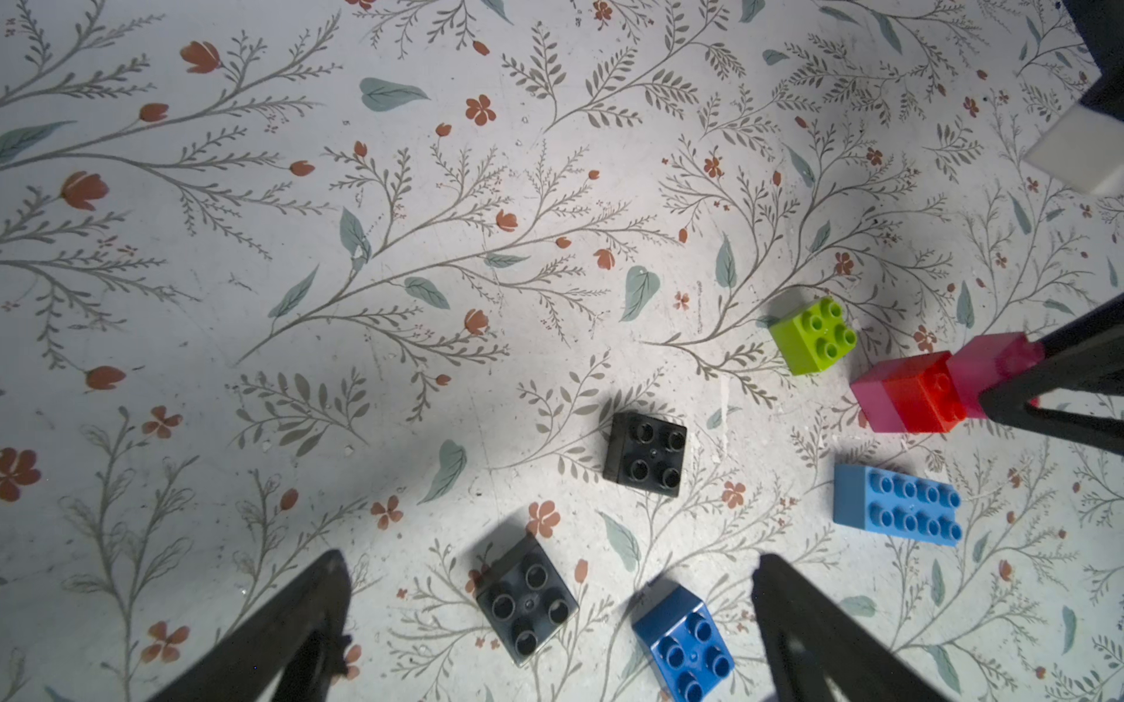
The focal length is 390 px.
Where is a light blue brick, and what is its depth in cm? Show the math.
Position in the image: (884, 503)
Endpoints: (834, 492), (955, 515)
Size in the image = sqrt((955 - 834)^2 + (515 - 492)^2) = 123 px
Physical size: about 6.9 cm
Distance = focal length * physical size / size in the image = 390 * 6.9 / 123 = 21.9 cm
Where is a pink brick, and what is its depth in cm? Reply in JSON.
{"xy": [997, 357], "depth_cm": 19.3}
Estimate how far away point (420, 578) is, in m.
0.17
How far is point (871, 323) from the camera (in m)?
0.26
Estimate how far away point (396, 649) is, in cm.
16.1
